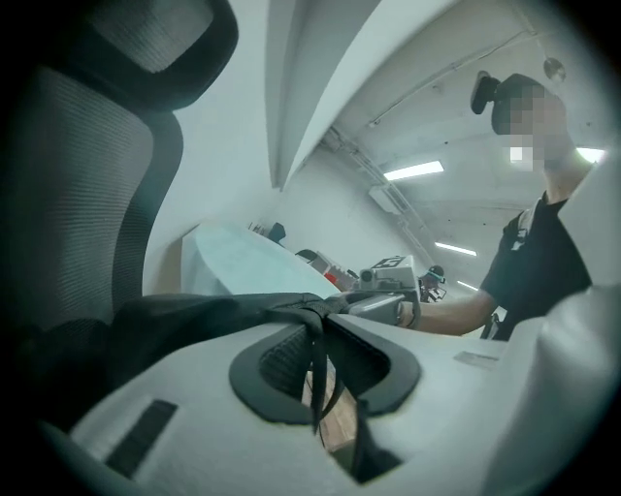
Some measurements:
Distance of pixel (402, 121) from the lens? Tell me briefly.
Roughly 1.68 metres from the viewpoint.
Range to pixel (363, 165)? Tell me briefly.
Approximately 3.02 metres.
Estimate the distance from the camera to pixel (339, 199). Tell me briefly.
Around 3.58 metres.
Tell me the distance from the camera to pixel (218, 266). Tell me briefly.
Roughly 0.39 metres from the viewpoint.
